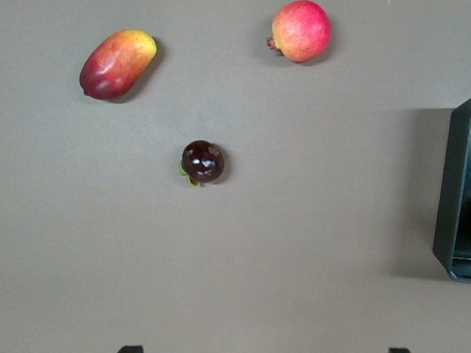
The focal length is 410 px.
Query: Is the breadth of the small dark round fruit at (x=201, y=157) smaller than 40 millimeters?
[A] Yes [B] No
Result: B
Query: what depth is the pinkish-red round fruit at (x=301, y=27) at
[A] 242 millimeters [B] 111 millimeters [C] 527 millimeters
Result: C
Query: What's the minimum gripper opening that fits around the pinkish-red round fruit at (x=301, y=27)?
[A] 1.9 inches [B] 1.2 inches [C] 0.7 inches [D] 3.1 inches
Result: D
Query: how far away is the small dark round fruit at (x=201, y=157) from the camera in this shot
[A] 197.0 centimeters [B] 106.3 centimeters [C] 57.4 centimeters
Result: C
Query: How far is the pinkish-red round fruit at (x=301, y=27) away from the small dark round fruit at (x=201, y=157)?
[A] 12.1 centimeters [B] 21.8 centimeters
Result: B
